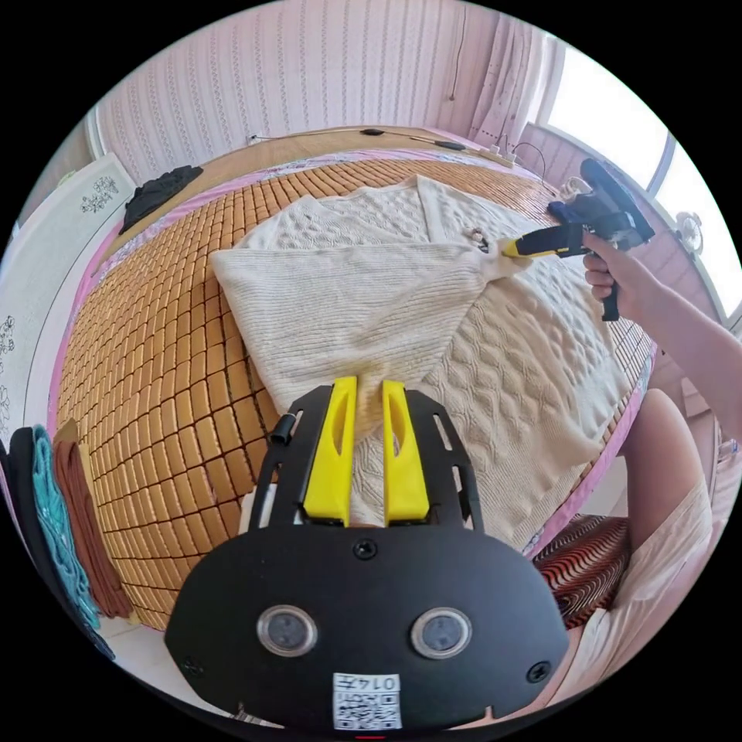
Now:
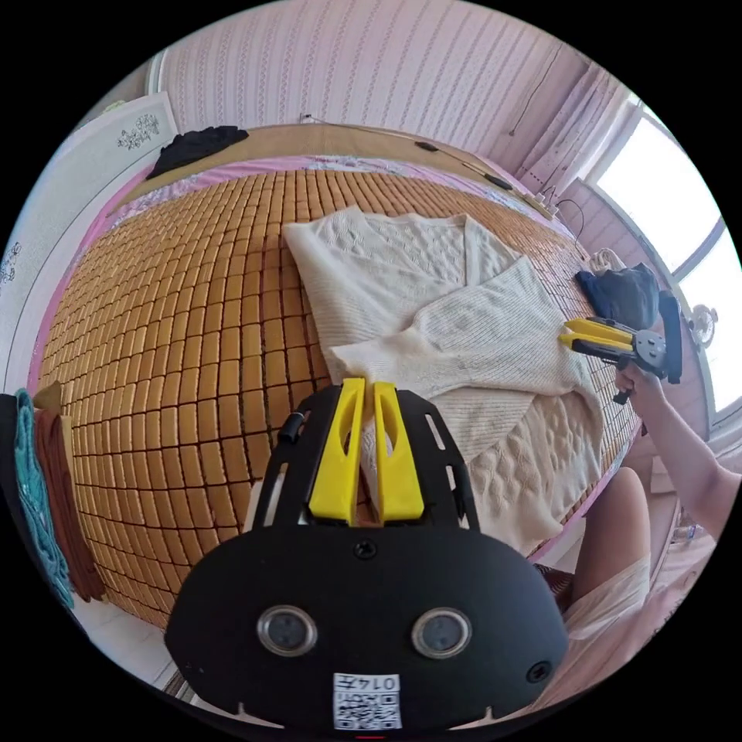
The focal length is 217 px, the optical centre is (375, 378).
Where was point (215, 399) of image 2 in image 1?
[205, 379]
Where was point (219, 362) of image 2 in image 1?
[206, 348]
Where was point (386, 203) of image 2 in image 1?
[337, 186]
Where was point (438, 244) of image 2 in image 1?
[393, 205]
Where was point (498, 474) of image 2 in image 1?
[506, 392]
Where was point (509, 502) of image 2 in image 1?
[529, 423]
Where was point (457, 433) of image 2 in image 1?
[445, 354]
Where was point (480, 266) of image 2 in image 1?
[439, 213]
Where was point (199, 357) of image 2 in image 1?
[188, 350]
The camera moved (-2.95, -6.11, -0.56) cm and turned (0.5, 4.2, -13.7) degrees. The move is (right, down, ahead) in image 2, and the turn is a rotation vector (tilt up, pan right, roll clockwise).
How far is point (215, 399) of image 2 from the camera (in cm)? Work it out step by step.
In image 1: (205, 379)
Lens distortion: too large to triangulate
Estimated depth ≈ 17.8 cm
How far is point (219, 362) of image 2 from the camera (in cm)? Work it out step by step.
In image 1: (206, 348)
Lens distortion: too large to triangulate
Estimated depth ≈ 19.4 cm
